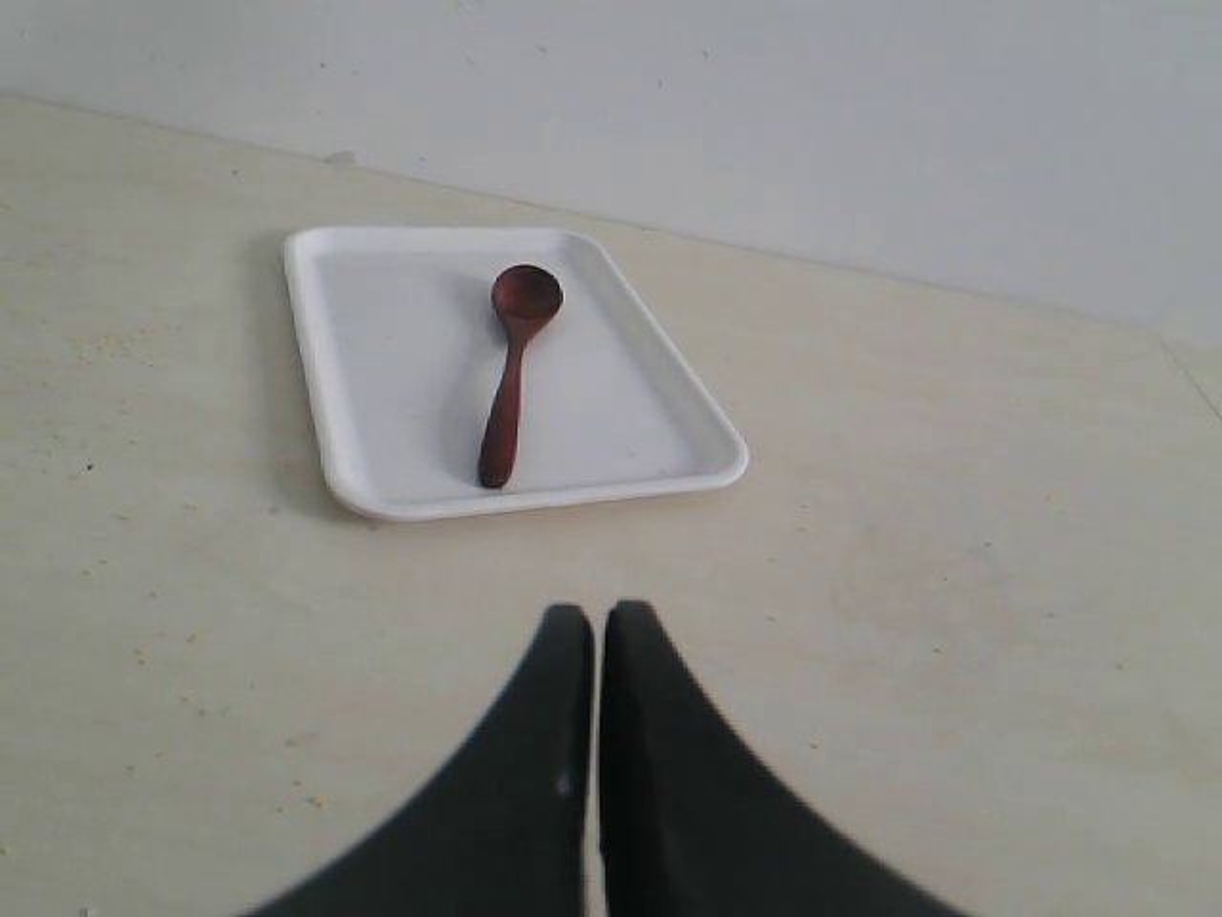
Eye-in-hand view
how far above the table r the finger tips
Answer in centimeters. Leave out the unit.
17.4
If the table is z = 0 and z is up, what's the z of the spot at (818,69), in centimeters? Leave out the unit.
13.0
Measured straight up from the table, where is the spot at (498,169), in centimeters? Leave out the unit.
2.0
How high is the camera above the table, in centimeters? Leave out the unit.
26.8
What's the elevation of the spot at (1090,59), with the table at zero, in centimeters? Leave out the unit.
16.8
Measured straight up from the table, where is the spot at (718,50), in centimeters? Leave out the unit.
12.9
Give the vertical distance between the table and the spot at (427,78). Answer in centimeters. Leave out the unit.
7.2
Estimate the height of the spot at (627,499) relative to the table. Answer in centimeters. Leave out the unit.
0.0
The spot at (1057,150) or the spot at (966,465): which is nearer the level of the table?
spot at (966,465)
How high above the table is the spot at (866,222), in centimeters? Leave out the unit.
3.8
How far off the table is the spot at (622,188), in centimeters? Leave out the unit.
2.5
